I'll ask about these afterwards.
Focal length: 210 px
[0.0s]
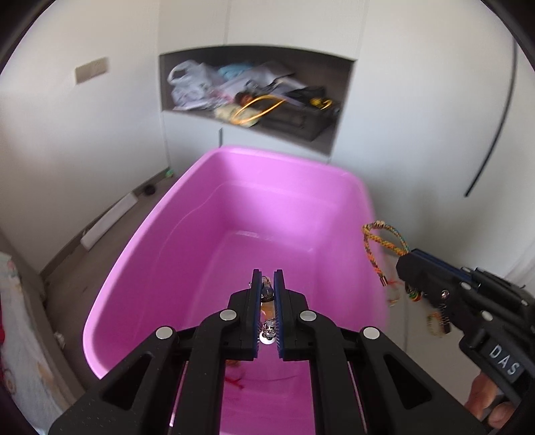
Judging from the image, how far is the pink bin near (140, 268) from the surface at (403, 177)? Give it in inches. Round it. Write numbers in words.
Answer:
Twenty-eight inches.
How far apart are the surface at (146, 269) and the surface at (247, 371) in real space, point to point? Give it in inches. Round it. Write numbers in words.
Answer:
Eight inches.
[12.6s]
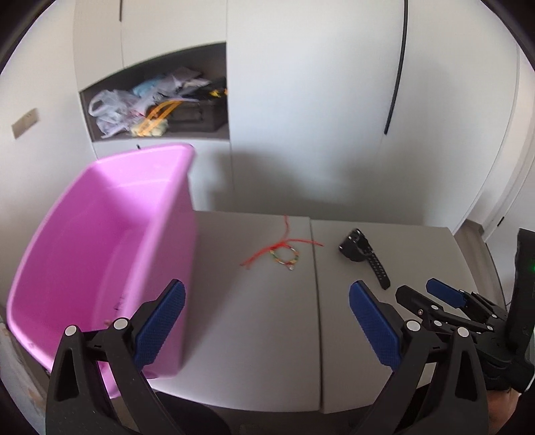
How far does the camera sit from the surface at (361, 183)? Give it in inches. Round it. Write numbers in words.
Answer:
Twenty-six inches.
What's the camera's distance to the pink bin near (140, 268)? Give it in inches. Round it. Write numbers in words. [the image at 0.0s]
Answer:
Seven inches.
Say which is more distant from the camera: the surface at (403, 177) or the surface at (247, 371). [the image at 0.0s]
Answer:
The surface at (403, 177).
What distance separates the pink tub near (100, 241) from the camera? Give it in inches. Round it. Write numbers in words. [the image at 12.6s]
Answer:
Twelve inches.
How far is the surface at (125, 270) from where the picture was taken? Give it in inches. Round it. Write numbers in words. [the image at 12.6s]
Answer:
Thirteen inches.
